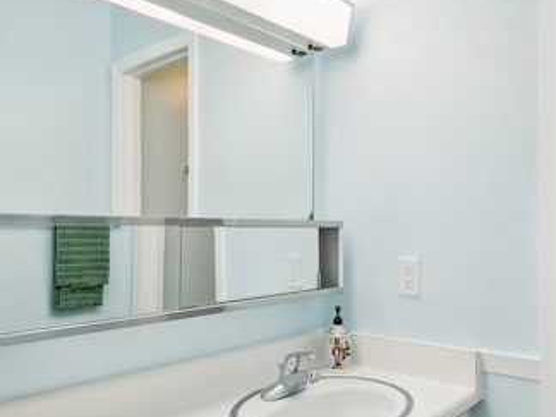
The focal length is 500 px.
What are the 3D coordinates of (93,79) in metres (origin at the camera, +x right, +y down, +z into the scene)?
(-0.39, -0.27, 1.12)

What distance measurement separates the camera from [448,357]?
1316 mm

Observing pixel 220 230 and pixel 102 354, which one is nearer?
pixel 102 354

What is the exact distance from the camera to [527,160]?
1.21 metres

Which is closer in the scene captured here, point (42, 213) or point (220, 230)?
point (42, 213)

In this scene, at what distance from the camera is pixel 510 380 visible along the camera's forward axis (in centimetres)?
122

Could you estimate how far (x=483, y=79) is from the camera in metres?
1.30

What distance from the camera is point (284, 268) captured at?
1.51 m

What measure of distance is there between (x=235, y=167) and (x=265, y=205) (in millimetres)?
149

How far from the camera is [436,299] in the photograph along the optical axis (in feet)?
4.50

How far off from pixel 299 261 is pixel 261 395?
42cm

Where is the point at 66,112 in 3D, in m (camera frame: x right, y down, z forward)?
(-0.42, -0.19, 1.08)

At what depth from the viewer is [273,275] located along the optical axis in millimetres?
1484

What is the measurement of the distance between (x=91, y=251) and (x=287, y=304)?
657mm

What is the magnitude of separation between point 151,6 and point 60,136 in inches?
15.4

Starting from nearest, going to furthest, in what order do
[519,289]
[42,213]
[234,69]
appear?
[42,213] → [519,289] → [234,69]

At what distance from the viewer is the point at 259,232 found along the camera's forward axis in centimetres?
147

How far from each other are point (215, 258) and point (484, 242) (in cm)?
71

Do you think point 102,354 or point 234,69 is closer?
point 102,354

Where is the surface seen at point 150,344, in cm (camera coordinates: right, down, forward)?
(-29, 32, 121)

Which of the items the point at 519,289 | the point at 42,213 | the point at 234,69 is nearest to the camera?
the point at 42,213

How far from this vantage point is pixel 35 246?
1.02m

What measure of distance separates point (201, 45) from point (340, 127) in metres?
0.51
